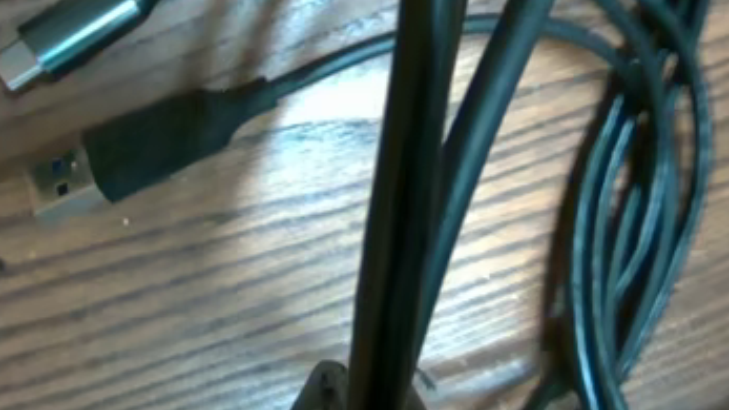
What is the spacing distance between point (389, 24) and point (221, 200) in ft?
0.171

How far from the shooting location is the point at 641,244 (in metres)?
0.165

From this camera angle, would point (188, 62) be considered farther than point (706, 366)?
No

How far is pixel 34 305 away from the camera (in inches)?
5.51

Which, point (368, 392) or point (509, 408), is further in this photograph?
point (509, 408)

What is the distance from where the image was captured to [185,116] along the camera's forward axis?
0.452ft

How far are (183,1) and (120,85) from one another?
0.83 inches

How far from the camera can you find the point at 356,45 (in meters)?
0.145

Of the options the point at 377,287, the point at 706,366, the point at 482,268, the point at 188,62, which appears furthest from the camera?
the point at 706,366

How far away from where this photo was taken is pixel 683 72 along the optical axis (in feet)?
0.523

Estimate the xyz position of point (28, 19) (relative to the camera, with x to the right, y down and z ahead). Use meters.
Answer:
(-0.064, -0.035, 0.129)

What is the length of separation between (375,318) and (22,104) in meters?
0.096

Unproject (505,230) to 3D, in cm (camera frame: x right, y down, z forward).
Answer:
(3.3, 0.6, 16.1)

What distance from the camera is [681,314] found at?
178mm

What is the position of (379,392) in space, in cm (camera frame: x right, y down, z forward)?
(0.2, 1.9, 7.2)

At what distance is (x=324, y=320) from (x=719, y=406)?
0.114 meters

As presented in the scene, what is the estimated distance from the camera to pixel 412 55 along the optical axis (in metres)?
0.065

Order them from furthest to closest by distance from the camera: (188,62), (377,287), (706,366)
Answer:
(706,366)
(188,62)
(377,287)

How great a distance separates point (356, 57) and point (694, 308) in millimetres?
111

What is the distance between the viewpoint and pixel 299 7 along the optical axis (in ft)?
0.460

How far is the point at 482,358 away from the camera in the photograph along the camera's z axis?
0.546 feet

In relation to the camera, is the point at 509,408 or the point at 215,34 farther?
the point at 509,408

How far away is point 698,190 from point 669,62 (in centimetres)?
3.3
